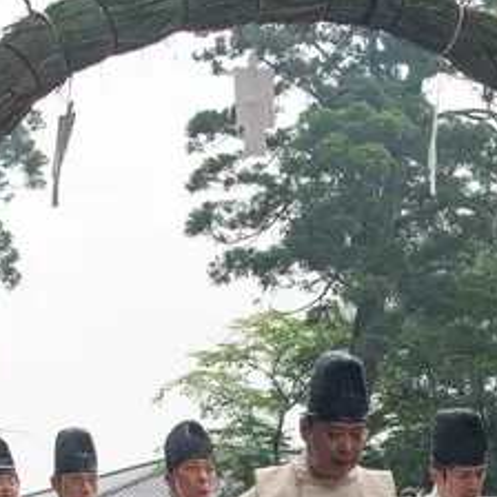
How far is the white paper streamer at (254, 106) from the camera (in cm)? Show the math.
Edges: (253, 54), (253, 157)
Actual size ≈ 34.4 cm
Size in pixels = 157 - 54 = 103 px
Focal length ≈ 1590 px
Distance = focal length * actual size / size in pixels = 1590 * 34.4 / 103 = 531.0 cm
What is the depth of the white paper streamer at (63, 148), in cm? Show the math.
Edges: (72, 100), (51, 205)
Actual size ≈ 31.8 cm
Size in pixels = sqrt((72 - 51)^2 + (205 - 100)^2) = 107 px
Distance = focal length * actual size / size in pixels = 1590 * 31.8 / 107 = 472.5 cm
